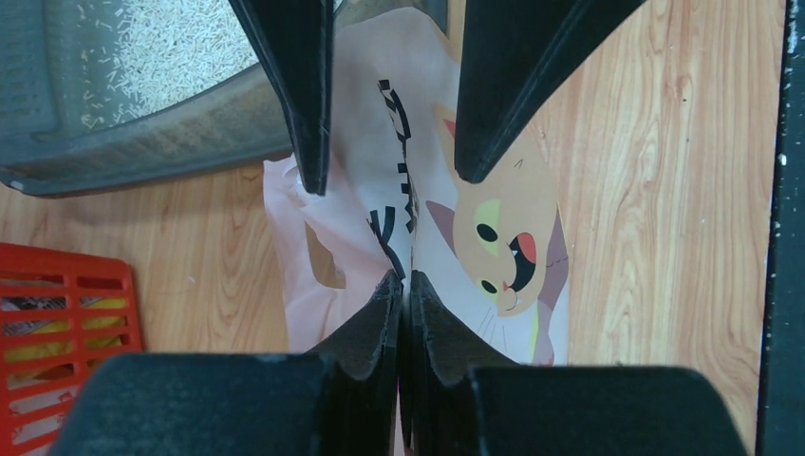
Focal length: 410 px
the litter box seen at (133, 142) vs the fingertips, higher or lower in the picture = higher
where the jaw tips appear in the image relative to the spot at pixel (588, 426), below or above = above
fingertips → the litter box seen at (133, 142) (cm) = 20.9
